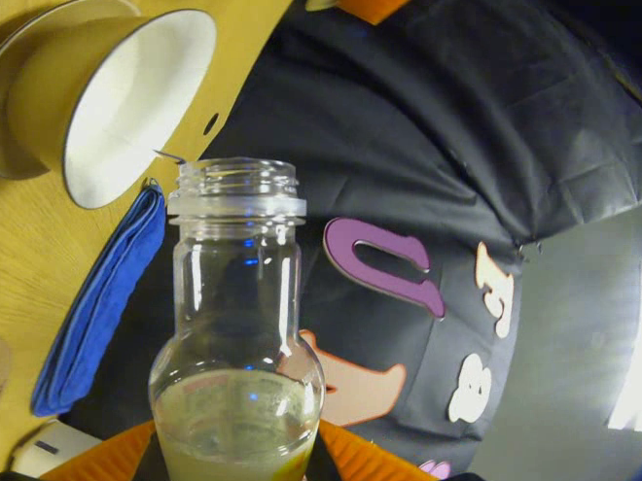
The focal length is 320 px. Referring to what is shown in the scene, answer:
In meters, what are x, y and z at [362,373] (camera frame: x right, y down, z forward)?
(0.104, 0.321, 0.620)

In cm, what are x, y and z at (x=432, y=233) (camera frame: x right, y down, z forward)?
(34.6, -3.3, 91.7)

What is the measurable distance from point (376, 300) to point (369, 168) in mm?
411

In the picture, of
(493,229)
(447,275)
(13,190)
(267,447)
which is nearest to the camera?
(267,447)

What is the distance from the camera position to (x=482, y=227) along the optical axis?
1.089 m

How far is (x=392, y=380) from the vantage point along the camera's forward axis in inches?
25.91

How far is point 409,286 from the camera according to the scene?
0.656 meters

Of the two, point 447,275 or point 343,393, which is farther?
point 447,275

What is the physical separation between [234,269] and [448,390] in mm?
927

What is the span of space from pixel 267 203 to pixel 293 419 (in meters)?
0.074

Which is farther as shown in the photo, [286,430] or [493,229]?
[493,229]

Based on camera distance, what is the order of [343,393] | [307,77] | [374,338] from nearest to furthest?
1. [343,393]
2. [374,338]
3. [307,77]

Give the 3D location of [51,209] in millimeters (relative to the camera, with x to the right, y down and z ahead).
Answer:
(-198, -37, 168)

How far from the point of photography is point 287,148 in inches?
29.67

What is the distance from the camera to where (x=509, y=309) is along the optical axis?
108.4 centimetres

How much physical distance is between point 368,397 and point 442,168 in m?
0.806

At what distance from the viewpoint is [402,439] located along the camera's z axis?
2.065ft

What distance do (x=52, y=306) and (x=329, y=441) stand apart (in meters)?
0.283

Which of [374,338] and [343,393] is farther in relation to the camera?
[374,338]

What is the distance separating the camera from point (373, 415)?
600mm

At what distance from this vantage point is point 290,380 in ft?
0.279

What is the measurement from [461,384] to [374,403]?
38.7cm

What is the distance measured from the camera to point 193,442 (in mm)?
70
